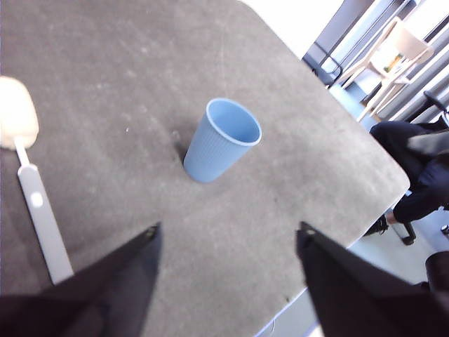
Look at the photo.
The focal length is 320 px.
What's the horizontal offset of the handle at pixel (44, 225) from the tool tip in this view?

18.5 cm to the left

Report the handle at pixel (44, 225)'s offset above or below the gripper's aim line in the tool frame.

9.3 cm down

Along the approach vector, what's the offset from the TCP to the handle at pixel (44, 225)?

16.6 cm

